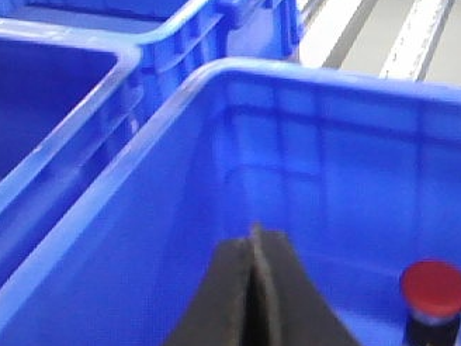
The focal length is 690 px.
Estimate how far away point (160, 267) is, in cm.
41.7
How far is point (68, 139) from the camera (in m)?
0.407
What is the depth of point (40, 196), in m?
0.389
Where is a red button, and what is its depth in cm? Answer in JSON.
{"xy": [434, 287], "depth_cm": 39.3}
